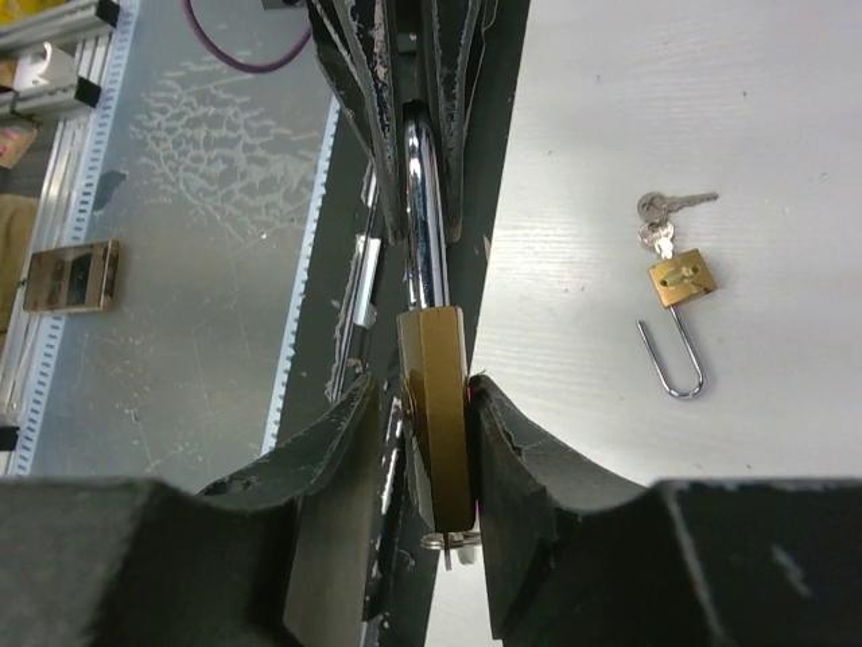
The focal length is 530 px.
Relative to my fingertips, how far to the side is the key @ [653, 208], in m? 0.141 meters right
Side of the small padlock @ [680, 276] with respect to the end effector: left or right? right
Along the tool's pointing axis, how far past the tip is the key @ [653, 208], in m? around 0.179 meters
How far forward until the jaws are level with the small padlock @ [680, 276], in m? around 0.131 meters
